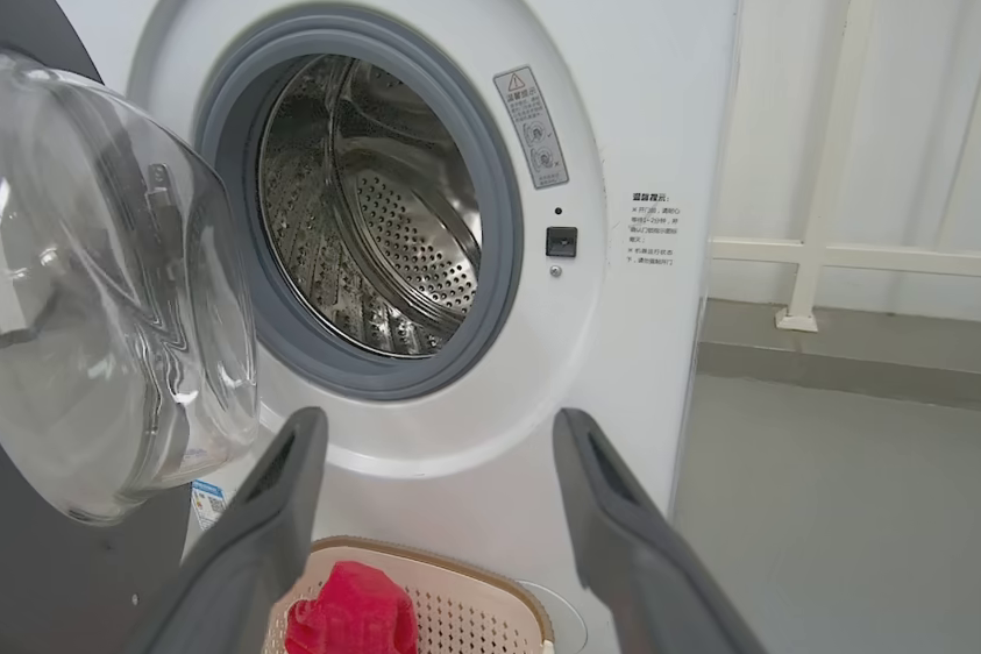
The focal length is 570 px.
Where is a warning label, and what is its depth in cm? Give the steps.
Position in the image: (518, 90)
Endpoints: (511, 70), (554, 184)
Size in pixels = sqrt((554 - 511)^2 + (184 - 70)^2) = 122 px
Real size: about 8.1 cm
Distance = focal length * real size / size in pixels = 570 * 8.1 / 122 = 37.8 cm
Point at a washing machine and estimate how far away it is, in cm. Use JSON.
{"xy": [393, 168], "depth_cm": 85.8}
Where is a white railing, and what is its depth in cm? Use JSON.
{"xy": [818, 255], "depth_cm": 111.2}
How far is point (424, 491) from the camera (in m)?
0.573
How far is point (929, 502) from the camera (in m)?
0.806
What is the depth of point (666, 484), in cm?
44.7
